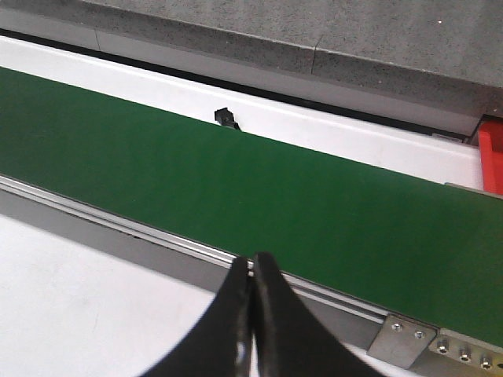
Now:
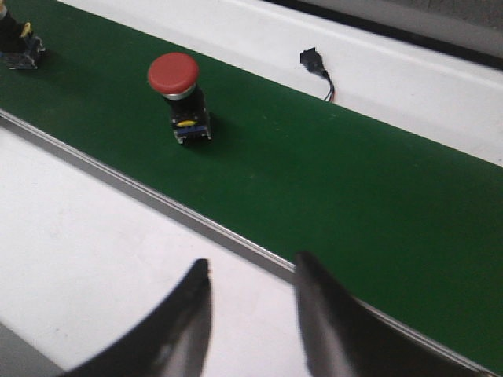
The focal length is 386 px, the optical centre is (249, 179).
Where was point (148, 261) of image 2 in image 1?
[62, 288]
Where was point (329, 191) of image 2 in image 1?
[242, 191]
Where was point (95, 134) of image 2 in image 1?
[16, 160]
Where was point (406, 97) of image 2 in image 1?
[304, 142]
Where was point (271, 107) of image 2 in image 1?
[189, 135]
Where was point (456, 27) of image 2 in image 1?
[334, 89]
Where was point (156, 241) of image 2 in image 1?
[73, 269]
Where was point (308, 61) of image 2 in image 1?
[221, 117]
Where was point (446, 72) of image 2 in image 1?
[332, 124]
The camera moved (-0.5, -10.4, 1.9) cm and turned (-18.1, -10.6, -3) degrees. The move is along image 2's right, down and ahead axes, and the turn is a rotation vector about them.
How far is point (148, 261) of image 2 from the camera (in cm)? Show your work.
In image 1: (62, 288)
Lens distortion: small
Without the rotation = (62, 288) rotated by (18.1, 10.6, 3) degrees = (147, 153)
Disparity in y = 153 - 261 = -108 px
Pixels from centre = 153 - 179 = -26 px
Depth = (focal length × move down - pixels from centre × move ahead) / disparity = (386 × (-10.4) - (-26) × 1.9) / (-108) = (-4014.4 - (-49.4)) / (-108) = -3965 / (-108) = 36.7 cm
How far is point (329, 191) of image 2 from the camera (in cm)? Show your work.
In image 1: (242, 191)
Lens distortion: small
Without the rotation = (242, 191) rotated by (18.1, 10.6, 3) degrees = (319, 66)
Disparity in y = 66 - 191 = -125 px
Pixels from centre = 66 - 179 = -113 px
Depth = (focal length × move down - pixels from centre × move ahead) / disparity = (386 × (-10.4) - (-113) × 1.9) / (-125) = (-4014.4 - (-214.7)) / (-125) = -3799.7 / (-125) = 30.4 cm
